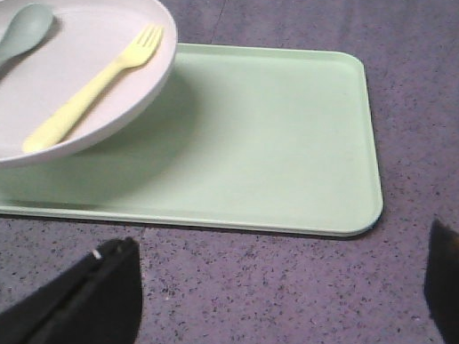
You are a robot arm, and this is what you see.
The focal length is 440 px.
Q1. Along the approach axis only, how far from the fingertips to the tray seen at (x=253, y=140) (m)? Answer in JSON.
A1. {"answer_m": 0.290}

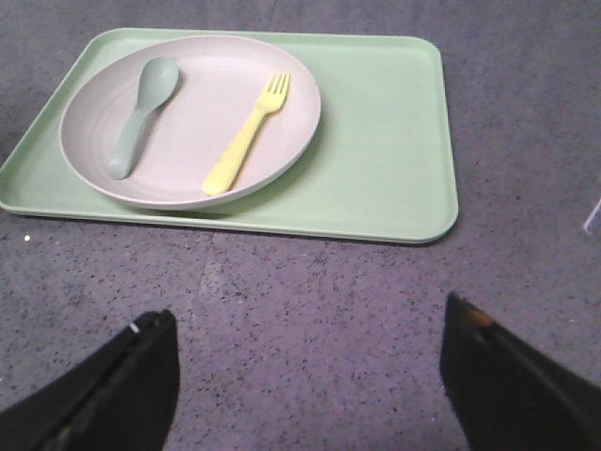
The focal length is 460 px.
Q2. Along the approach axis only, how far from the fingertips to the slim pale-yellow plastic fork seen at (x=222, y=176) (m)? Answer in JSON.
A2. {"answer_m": 0.265}

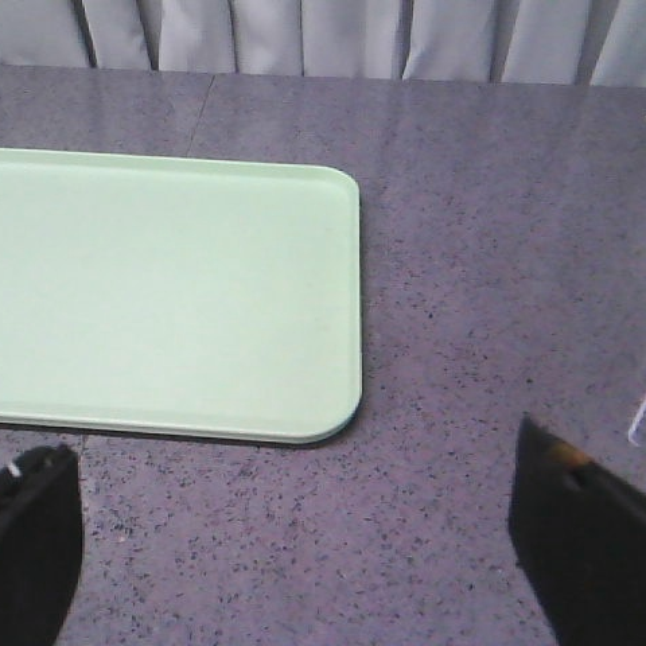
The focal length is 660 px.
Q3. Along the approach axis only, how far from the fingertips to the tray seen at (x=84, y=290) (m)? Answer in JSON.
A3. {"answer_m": 0.298}

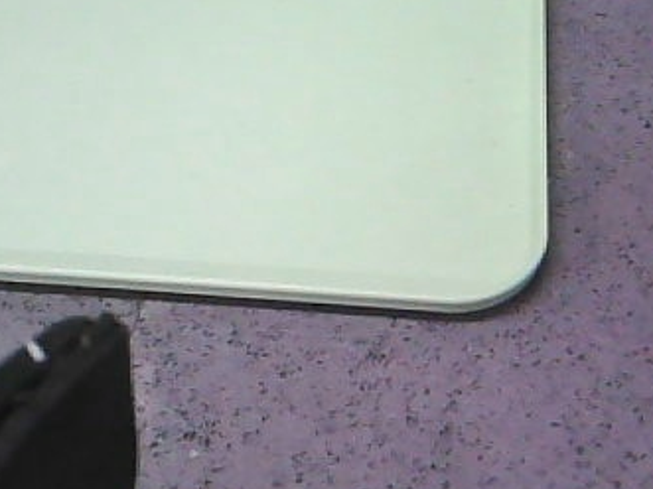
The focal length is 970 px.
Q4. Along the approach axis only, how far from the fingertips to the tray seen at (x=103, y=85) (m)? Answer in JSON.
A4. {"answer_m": 0.297}

